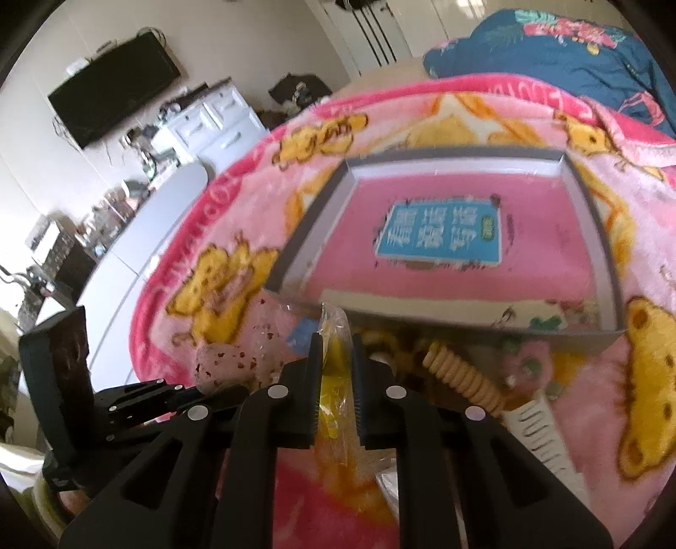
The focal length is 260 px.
1. the depth at the surface at <218, 264>?
Depth: 39.1 cm.
2. Estimate the extra distance from the camera to the blue label at <442, 237> compared with the beige ridged hair clip at <460, 380>.
Just about 10.4 cm.
3. Distance from the surface at <410, 110> to the bow at <236, 358>?
Best guess: 53.4 cm.
4. What's the as-the-crow-flies distance from the surface at <186, 105> to the blue label at <442, 237>?
About 154.3 cm.
5. Figure out the depth difference between the surface at <169, 159> and the closer surface at <367, 156>
Around 71.6 cm deeper.
6. What is the direct line distance between the surface at <367, 156> and the beige ridged hair clip at <460, 380>?
About 30.2 cm.
